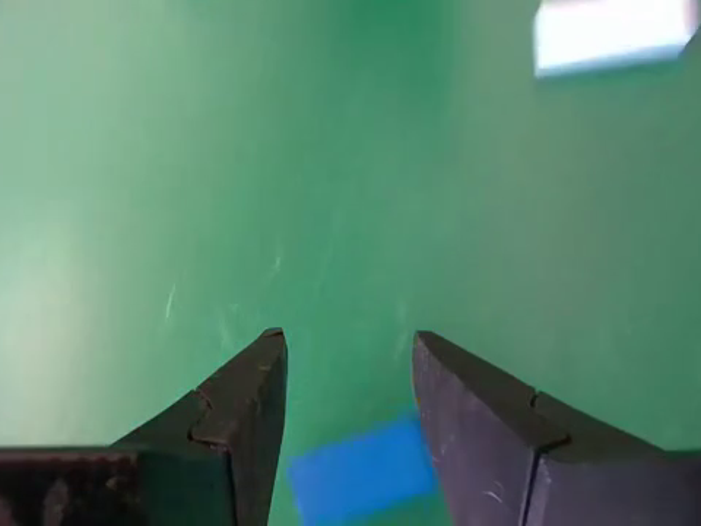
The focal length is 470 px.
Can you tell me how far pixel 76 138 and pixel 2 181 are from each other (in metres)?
0.073

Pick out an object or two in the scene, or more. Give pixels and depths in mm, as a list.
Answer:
- blue block [364,468]: 194 mm

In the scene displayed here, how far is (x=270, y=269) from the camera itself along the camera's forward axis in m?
0.260

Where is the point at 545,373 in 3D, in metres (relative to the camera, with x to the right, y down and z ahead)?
(0.085, 0.048, 0.214)

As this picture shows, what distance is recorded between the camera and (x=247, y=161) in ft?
0.930

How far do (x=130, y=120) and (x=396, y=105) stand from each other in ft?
0.611

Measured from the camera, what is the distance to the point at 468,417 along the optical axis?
7.9 cm

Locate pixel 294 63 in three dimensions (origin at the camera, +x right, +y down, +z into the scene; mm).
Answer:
(-36, -124, 294)

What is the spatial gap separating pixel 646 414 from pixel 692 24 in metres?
0.181

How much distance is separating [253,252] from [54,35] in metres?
0.277

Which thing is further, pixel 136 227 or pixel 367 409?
pixel 136 227

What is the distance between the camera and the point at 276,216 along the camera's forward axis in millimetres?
268

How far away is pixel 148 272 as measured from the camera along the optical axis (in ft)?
0.918

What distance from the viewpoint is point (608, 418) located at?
205mm

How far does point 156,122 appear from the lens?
31.1 cm

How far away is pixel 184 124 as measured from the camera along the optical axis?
0.999ft

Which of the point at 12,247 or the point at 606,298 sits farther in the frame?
the point at 12,247

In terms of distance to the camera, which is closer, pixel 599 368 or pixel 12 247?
pixel 599 368
